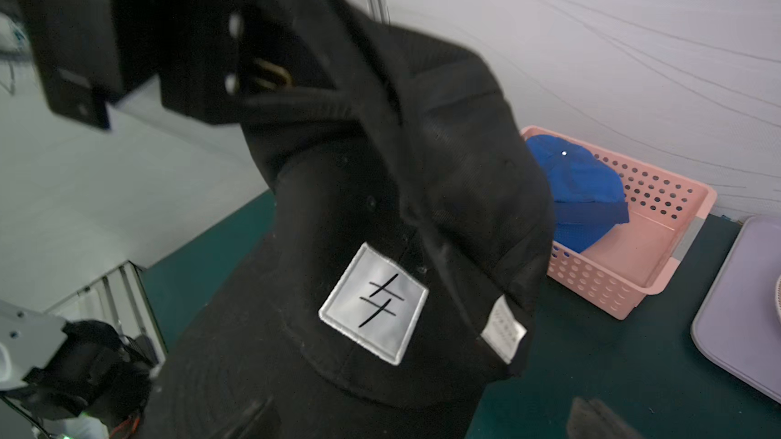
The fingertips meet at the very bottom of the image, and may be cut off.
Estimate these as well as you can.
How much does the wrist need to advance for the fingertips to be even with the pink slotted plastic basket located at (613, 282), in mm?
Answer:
Looks like 260 millimetres.
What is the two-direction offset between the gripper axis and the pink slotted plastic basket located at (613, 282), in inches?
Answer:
Aligning the claw with the pink slotted plastic basket located at (613, 282) in the tool frame takes 9.4 inches right and 4.9 inches down.
